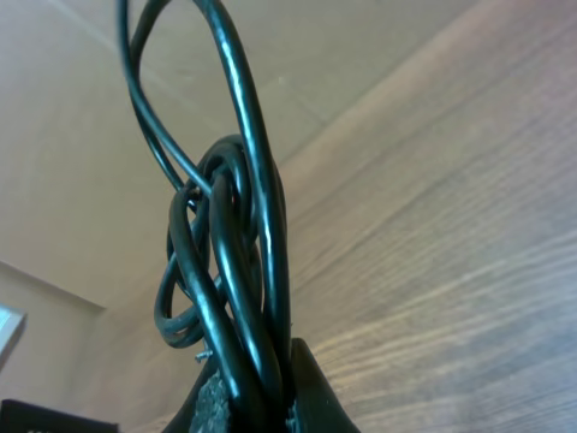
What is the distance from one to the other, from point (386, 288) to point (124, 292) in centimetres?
81.4

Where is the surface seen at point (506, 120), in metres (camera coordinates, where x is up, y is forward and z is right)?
(0.096, 0.395, 0.218)

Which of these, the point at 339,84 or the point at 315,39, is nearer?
the point at 315,39

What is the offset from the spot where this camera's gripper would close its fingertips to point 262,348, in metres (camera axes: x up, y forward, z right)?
(0.010, -0.022, -0.002)

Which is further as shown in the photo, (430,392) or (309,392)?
(430,392)

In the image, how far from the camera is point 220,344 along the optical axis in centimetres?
7.2

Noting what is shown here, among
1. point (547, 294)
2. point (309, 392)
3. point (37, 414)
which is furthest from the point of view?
point (547, 294)

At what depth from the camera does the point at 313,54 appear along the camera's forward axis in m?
0.584

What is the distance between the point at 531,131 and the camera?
367 mm

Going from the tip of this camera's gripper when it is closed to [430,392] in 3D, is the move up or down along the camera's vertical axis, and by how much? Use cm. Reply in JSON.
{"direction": "down", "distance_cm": 10.7}

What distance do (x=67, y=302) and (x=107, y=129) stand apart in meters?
0.609

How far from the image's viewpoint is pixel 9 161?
717 mm

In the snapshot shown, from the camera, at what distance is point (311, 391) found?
6.6 cm

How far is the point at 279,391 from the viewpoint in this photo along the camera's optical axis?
0.231ft

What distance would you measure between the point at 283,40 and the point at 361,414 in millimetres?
492

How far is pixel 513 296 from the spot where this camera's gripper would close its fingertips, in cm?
27.8

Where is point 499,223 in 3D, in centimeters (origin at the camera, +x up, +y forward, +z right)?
(-0.6, 34.5, 18.4)

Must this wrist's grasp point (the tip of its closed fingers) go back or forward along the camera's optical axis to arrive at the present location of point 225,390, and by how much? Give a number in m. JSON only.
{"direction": "back", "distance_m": 0.029}

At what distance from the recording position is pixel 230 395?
6.5 cm

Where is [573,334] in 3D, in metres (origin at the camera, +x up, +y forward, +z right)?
(-0.080, 0.266, 0.192)

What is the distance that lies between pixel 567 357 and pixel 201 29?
22.24 inches

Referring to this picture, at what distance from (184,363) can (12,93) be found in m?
0.525

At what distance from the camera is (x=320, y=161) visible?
620 mm

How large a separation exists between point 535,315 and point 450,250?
0.093 meters

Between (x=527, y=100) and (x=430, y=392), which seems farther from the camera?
(x=527, y=100)

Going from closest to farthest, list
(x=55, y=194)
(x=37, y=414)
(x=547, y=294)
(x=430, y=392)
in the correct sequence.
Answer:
(x=37, y=414) → (x=547, y=294) → (x=430, y=392) → (x=55, y=194)

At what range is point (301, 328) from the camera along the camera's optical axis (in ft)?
1.512
